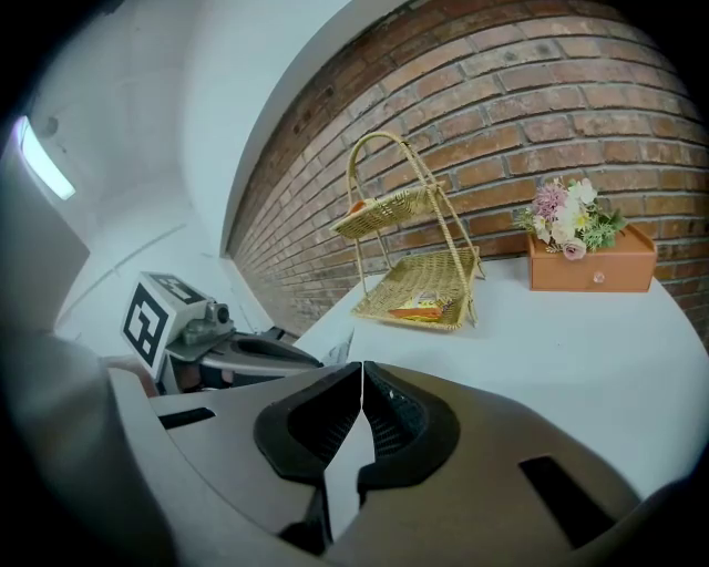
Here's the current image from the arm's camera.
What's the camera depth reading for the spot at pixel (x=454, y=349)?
About 0.220 m
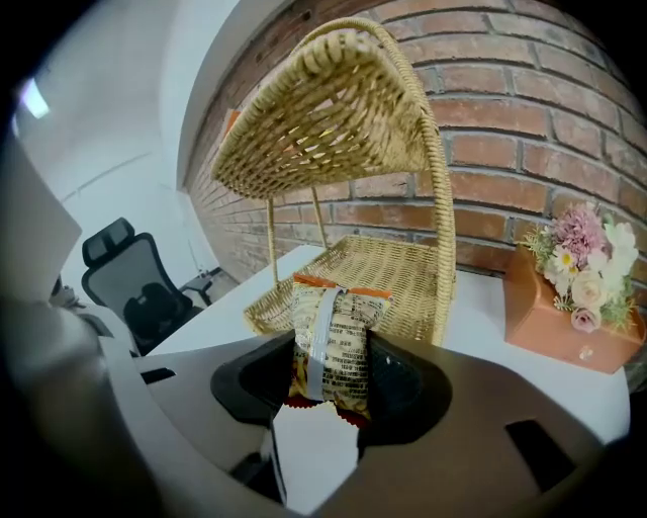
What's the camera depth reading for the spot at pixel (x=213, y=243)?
About 1.643 m
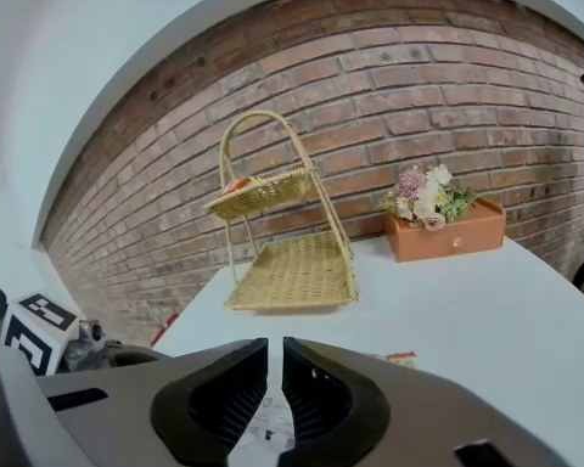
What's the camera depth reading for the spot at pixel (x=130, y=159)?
About 0.507 m
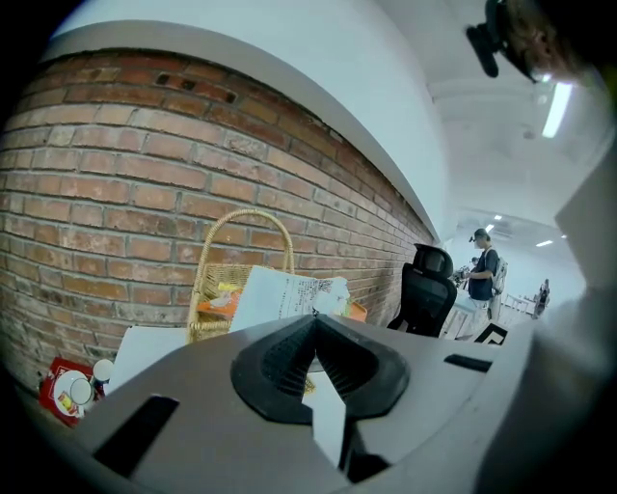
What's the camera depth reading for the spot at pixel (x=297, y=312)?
About 0.117 m
